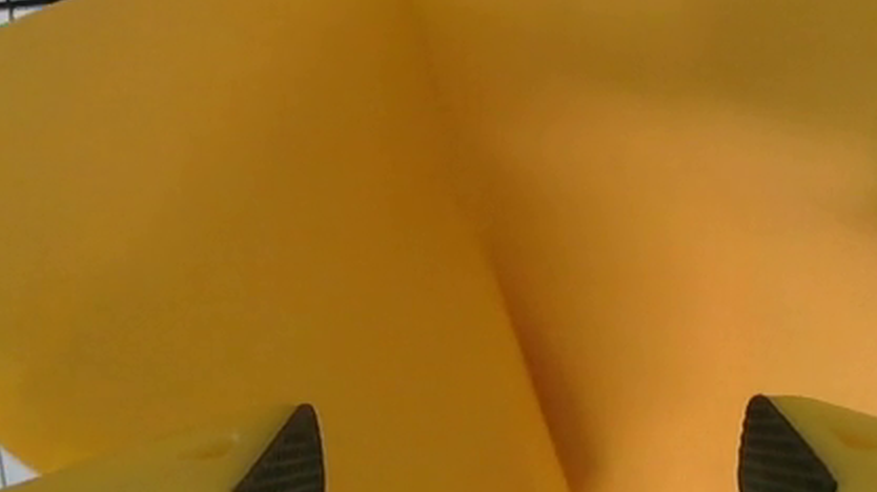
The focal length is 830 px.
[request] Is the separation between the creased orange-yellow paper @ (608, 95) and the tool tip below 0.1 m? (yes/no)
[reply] yes
